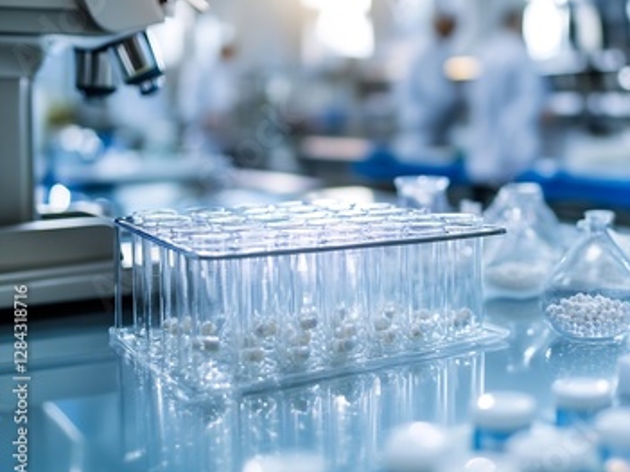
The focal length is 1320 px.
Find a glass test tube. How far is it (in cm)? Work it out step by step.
Location: (386, 289)
Edge pixels: (385, 221), (388, 354)
Size in pixels = √((388 − 385)² + (354 − 221)²) = 133 px
Actual size ≈ 7.3 cm
Distance from the camera = focal length × actual size / size in pixels = 1320 × 7.3 / 133 = 72.5 cm
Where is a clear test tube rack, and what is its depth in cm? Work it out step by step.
Location: (295, 291)
Edge pixels: (115, 302), (478, 280)
Size in pixels = √((478 − 115)² + (302 − 280)²) = 364 px
Actual size ≈ 19.4 cm
Distance from the camera = focal length × actual size / size in pixels = 1320 × 19.4 / 364 = 70.4 cm
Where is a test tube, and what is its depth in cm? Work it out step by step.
Location: (302, 300)
Edge pixels: (302, 227), (302, 368)
Size in pixels = 368 − 227 = 141 px
Actual size ≈ 7.4 cm
Distance from the camera = focal length × actual size / size in pixels = 1320 × 7.4 / 141 = 69.3 cm
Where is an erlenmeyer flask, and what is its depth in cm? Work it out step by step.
Location: (595, 288)
Edge pixels: (591, 338), (600, 210)
Size in pixels = √((600 − 591)² + (338 − 210)²) = 128 px
Actual size ≈ 7.4 cm
Distance from the camera = focal length × actual size / size in pixels = 1320 × 7.4 / 128 = 76.3 cm
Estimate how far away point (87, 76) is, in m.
0.934
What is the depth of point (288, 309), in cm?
69.7
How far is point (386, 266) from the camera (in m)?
0.729
